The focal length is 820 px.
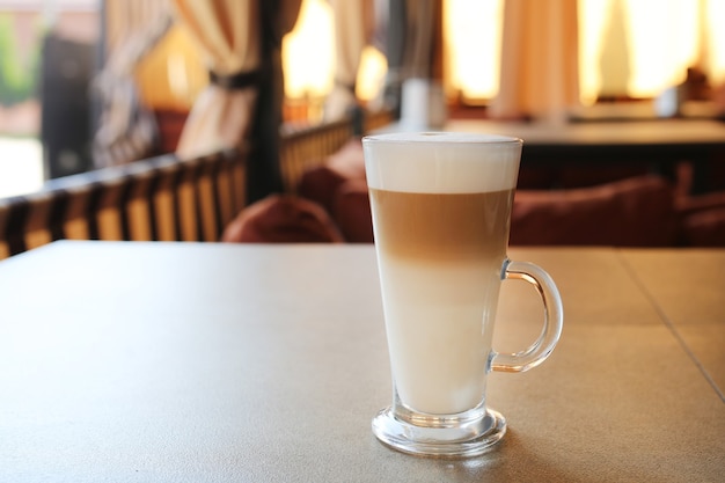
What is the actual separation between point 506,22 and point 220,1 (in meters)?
2.78

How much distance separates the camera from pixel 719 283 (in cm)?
101

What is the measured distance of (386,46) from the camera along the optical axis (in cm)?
575

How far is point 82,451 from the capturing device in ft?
1.64

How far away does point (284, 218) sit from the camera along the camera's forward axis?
1.57 m

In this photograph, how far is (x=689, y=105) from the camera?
5.99 metres

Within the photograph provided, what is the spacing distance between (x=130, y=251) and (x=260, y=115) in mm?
1624

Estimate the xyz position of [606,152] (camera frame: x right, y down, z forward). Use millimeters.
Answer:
(913, -334, 3066)

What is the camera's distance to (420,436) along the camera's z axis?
0.51 meters

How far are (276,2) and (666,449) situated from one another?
7.81 ft

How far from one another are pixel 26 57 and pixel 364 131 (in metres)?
5.75

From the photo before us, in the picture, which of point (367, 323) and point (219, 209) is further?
point (219, 209)

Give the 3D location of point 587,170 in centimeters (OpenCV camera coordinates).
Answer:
(142, -44, 515)

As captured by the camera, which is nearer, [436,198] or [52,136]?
[436,198]

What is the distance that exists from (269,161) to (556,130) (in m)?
1.69

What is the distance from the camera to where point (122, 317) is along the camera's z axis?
0.82 meters

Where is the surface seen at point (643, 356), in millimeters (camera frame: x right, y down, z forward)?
(244, 100, 711)

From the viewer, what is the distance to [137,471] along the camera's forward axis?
47cm

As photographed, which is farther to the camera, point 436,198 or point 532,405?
point 532,405

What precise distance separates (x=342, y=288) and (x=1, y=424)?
47 cm

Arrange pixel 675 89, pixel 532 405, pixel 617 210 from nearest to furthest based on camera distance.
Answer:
pixel 532 405, pixel 617 210, pixel 675 89

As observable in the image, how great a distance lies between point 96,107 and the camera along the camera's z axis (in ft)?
19.5

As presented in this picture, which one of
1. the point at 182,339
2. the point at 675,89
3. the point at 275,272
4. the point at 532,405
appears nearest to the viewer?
the point at 532,405
